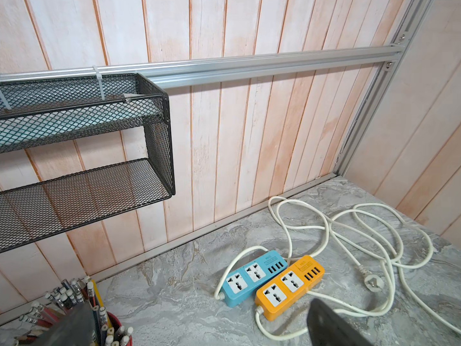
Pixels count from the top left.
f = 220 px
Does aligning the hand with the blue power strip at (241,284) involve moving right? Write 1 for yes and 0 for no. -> 1
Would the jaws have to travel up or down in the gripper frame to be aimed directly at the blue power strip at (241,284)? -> down
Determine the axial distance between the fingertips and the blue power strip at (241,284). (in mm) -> 250
